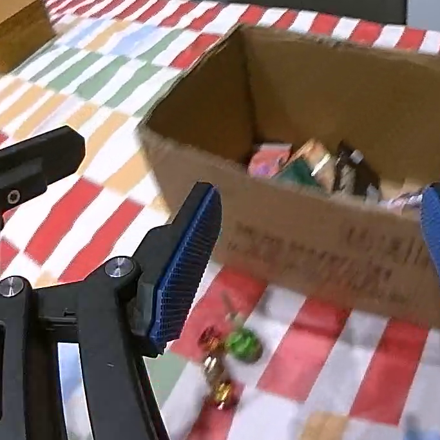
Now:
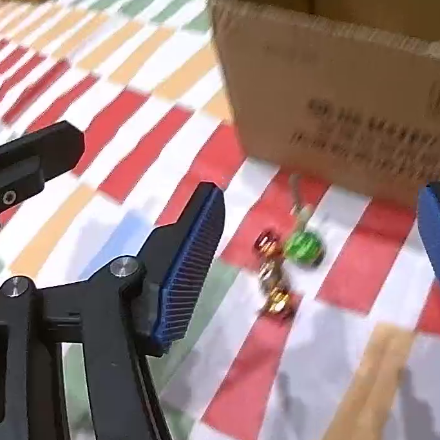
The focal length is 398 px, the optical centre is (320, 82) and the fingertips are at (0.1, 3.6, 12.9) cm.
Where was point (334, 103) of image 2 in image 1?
[257, 227]
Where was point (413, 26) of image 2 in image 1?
[348, 128]
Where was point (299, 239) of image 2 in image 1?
[239, 336]
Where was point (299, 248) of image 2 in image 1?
[238, 345]
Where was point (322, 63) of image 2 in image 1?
[241, 197]
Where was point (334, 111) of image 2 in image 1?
[259, 233]
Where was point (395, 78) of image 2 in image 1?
[307, 216]
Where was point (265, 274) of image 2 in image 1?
[209, 366]
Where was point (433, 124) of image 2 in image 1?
[348, 251]
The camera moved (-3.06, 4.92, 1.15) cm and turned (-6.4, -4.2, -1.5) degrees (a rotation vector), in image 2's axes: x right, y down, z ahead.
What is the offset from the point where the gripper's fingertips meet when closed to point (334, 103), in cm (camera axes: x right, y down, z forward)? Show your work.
Same point in image 1: (257, 227)
Lens distortion: too large to triangulate
Estimated depth ≈ 22.7 cm
Right of the camera = (x − centre x) × depth / focal length = (334 − 320) × 22.7 / 398 = 0.8 cm
Down from the camera = (y − centre y) × depth / focal length = (103 − 82) × 22.7 / 398 = 1.2 cm
Offset = (right, down, depth) − fingertips = (0.8, 1.2, 22.7) − (0.1, 3.6, 12.9) = (0.7, -2.4, 9.8) cm
Is that point where the fingertips would close? no
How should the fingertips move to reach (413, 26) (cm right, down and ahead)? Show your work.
Same point in image 1: (348, 128)
Lens distortion: small
With the camera's turn undone = (348, 128) rotated by (6.4, 4.2, 1.5) degrees = (377, 85)
Shift in y = 85 − 26 = 59 px
Pixels from centre = 85 − 82 = 3 px
Depth = (focal length × move down − pixels from centre × move ahead) / shift = (398 × 4.92 − 3 × 1.15) / 59 = (1958.16 − 3.45) / 59 = 1954.71 / 59 = 33.1 cm
Right of the camera ≈ 8.0 cm
Down from the camera ≈ -4.8 cm
Offset = (right, down, depth) − fingertips = (8.0, -4.8, 33.1) − (0.1, 3.6, 12.9) = (7.9, -8.4, 20.2) cm
Is that point where the fingertips would close? no
